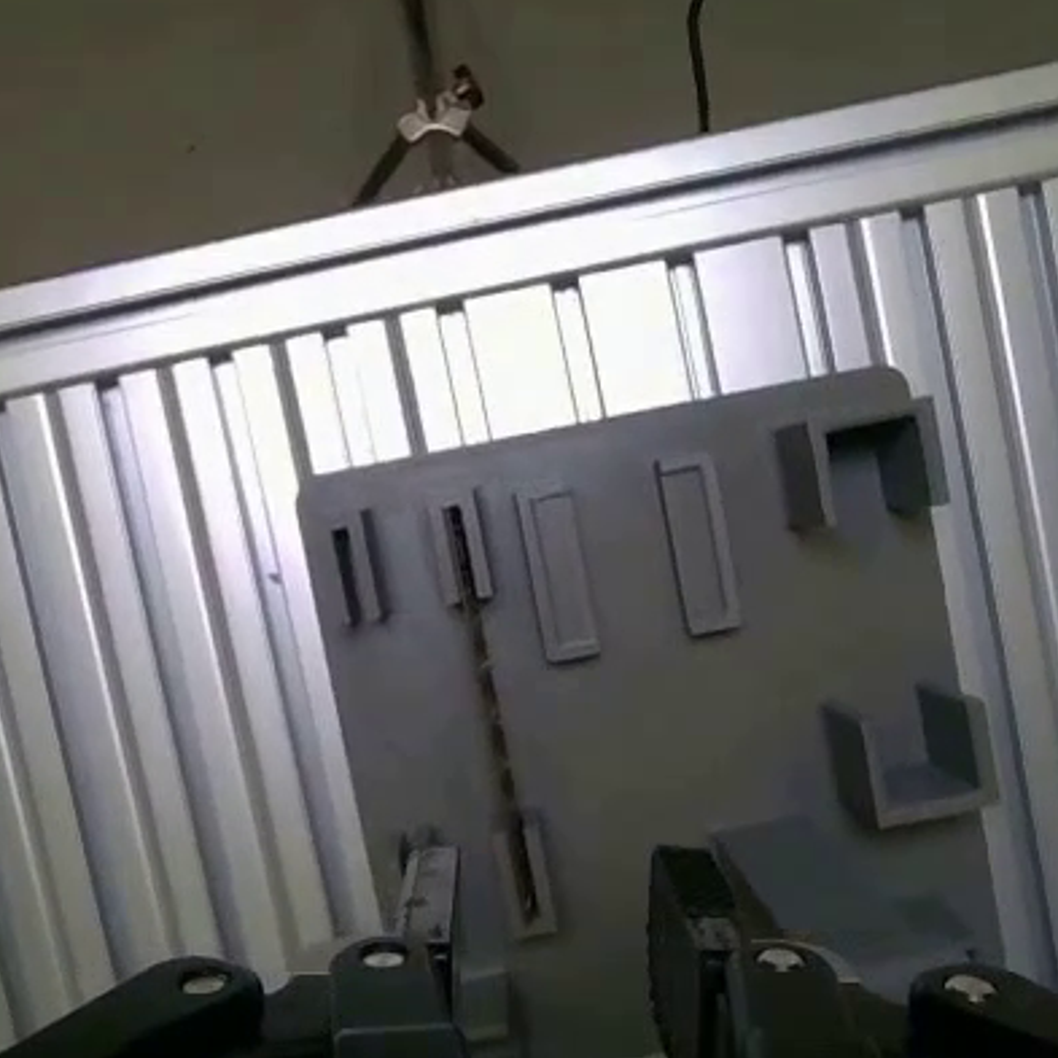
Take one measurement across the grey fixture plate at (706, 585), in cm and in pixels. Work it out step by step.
True span ≈ 20.4 cm
Edges: (356, 789), (953, 672)
Apparent span = √((953 − 356)² + (789 − 672)²) = 608 px
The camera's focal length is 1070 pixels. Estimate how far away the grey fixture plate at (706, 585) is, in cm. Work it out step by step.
Depth = focal length × true span ÷ apparent span = 1070 × 20.4 ÷ 608 = 35.9 cm
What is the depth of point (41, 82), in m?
1.105
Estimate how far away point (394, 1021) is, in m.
0.100
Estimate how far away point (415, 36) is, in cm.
106.3
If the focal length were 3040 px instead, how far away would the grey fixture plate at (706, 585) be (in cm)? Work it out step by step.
Depth = focal length × true span ÷ apparent span = 3040 × 20.4 ÷ 608 = 102.0 cm
